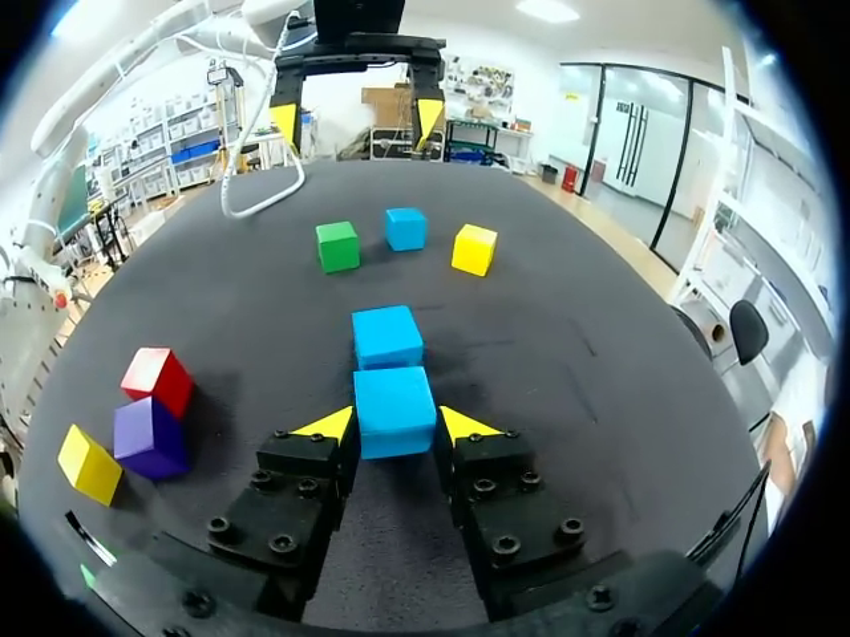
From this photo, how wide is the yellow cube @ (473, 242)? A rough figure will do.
3 cm.
